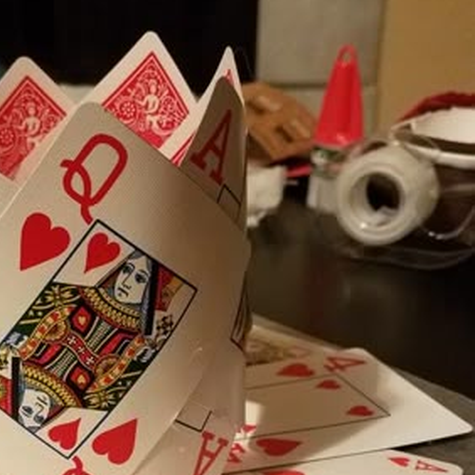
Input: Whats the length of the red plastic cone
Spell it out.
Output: five centimetres
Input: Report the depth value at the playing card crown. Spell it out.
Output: thirty-two centimetres
